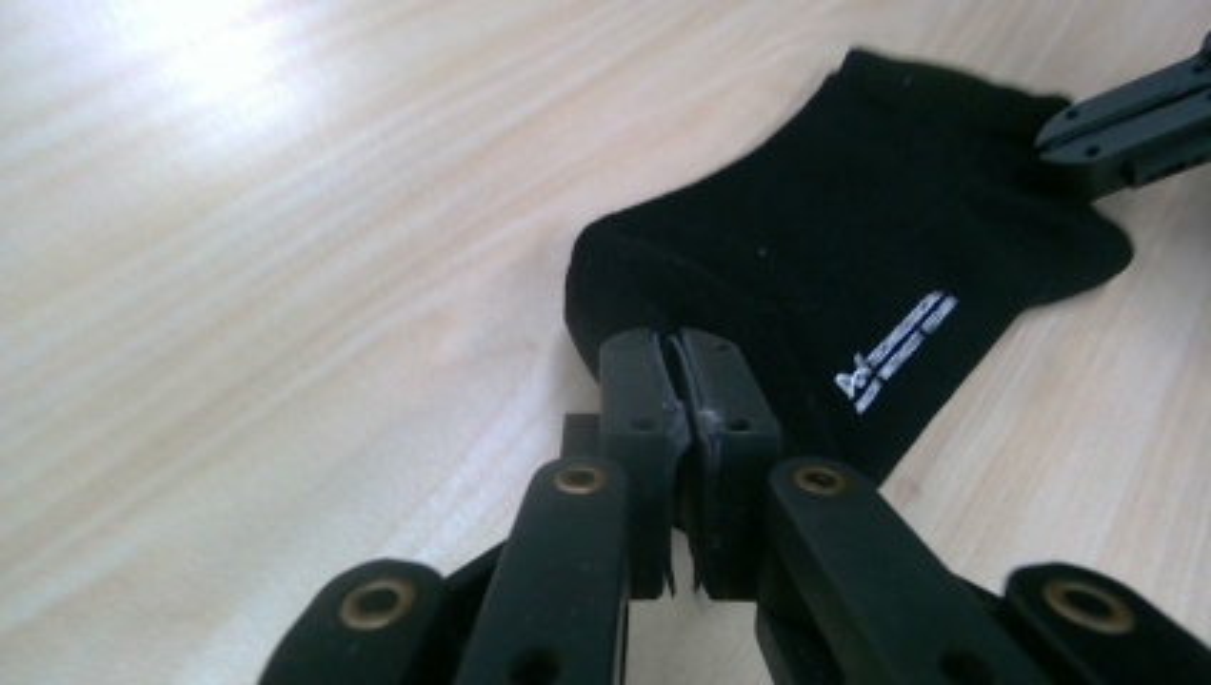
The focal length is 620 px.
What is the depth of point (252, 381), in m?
0.13
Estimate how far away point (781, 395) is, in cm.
13.4
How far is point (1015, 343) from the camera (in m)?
0.17
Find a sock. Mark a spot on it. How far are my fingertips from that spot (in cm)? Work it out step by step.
Where the fingertips would meet: pixel (658, 384), depth ≈ 11.4 cm
Sock: pixel (841, 272), depth ≈ 16.7 cm
Forward = object depth − fingertip depth = 16.7 − 11.4 = 5.3 cm
Right of the fingertips ≈ 5.4 cm
Down from the fingertips ≈ -2.6 cm
Distance = √(forward² + right² + down²) = √(5.3² + 5.4² + (-2.6)²) = 8.0 cm
